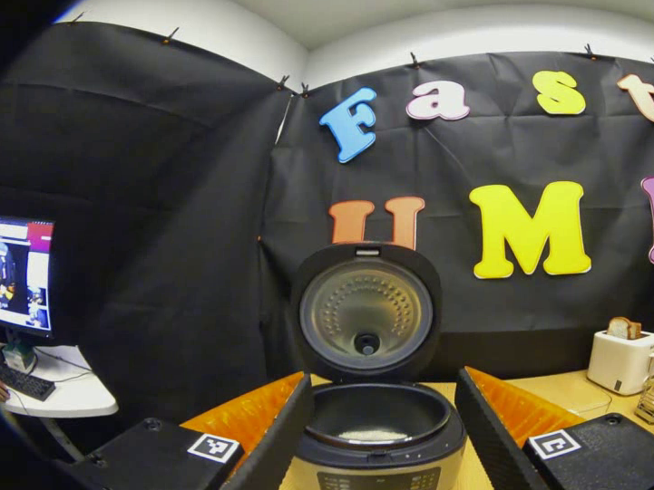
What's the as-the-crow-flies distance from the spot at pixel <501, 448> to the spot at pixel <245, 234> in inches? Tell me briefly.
About 40.8 inches, straight-line.

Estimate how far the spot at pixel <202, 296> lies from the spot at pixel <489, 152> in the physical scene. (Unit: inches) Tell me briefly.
~40.1 inches

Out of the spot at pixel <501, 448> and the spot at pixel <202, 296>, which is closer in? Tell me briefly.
Pretty sure it's the spot at pixel <501, 448>.

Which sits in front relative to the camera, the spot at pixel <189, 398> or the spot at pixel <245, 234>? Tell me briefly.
The spot at pixel <189, 398> is nearer the lens.

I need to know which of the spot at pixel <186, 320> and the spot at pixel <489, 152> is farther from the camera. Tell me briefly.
Farther: the spot at pixel <186, 320>

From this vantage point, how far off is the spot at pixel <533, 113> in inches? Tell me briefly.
24.2 inches, roughly.

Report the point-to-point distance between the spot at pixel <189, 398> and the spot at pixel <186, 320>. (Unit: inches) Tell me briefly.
It's about 11.9 inches.

